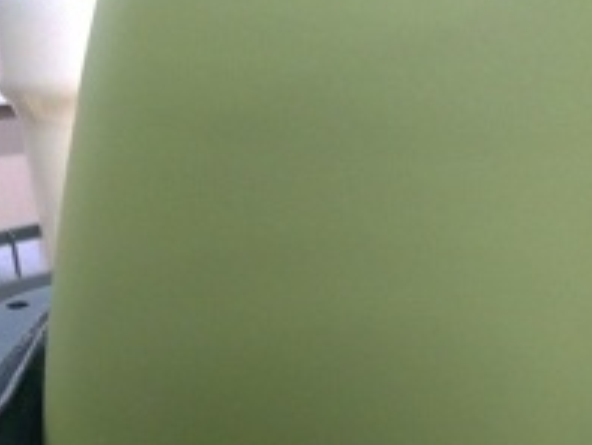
(1) If I'm looking through this camera, how far away is the bottle at (341, 275)? Report lengths in centimeters. Tell me briefly.
Solution: Looks like 5.6 cm.
(2) If I'm looking through this camera, how far away is pixel (148, 160)? Report lengths in centimeters. Tell me briefly.
Solution: Looks like 6.0 cm.
(3) If I'm looking through this camera, how far away is pixel (461, 308)? Report lengths in centimeters. Tell me briefly.
Solution: Looks like 5.7 cm.
(4) If I'm looking through this camera, how far away is pixel (109, 154)? Report lengths in centimeters. Tell me briefly.
Solution: Looks like 6.3 cm.
(5) If I'm looking through this camera, how far away is pixel (91, 365)? Report lengths in centimeters. Tell me briefly.
Solution: Looks like 6.3 cm.
(6) If I'm looking through this camera, how far away is pixel (145, 398)? Report lengths in centimeters. Tell me briefly.
Solution: Looks like 6.0 cm.
